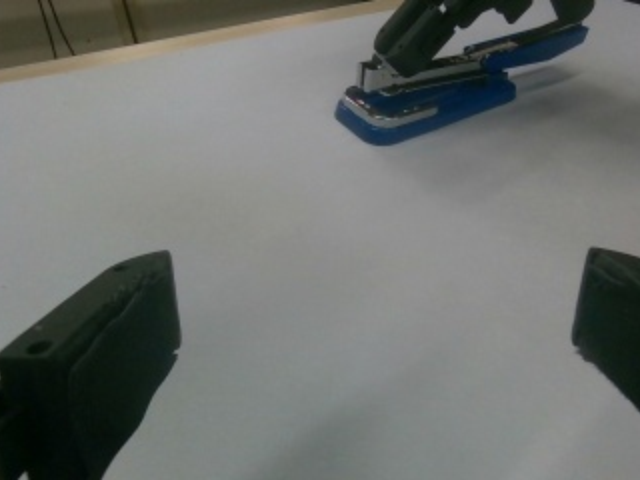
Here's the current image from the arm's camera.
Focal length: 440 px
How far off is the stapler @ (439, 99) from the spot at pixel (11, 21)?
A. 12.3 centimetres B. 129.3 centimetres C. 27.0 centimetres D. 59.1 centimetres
B
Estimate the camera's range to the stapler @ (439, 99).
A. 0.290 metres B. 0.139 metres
A
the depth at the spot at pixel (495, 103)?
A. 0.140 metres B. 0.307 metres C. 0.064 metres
B
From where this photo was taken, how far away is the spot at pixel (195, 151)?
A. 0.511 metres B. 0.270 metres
B
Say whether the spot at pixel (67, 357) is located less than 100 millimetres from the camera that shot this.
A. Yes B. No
A
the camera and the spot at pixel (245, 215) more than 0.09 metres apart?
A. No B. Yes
B
